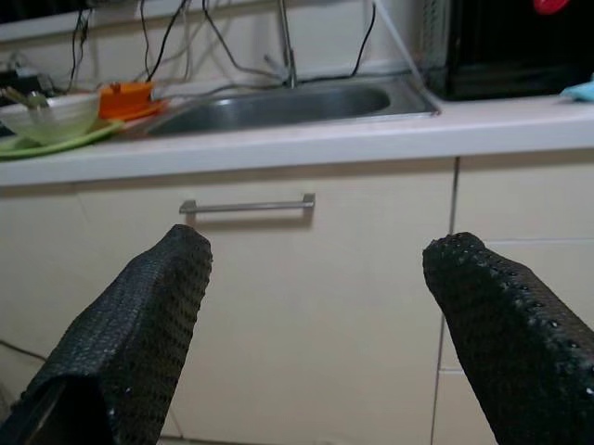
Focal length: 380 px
### How far does the surface at [184, 347] sit from the surface at [375, 79] (inches)?
34.1

### Determine whether the surface at [238, 185] or the surface at [241, 30] is closer to the camera.
surface at [238, 185]

### Where along the depth axis is the surface at [138, 32], counting from the camera (inches)?
37.7

